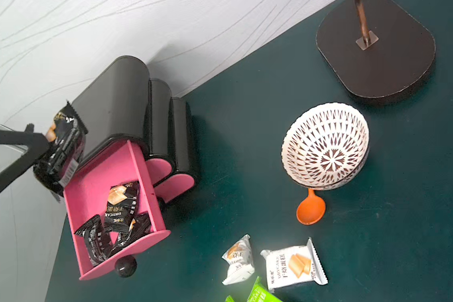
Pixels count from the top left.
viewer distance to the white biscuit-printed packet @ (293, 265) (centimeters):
36
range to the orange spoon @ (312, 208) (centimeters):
38
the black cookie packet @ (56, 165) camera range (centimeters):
24
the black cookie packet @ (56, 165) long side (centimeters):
7
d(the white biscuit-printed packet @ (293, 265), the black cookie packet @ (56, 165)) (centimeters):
29
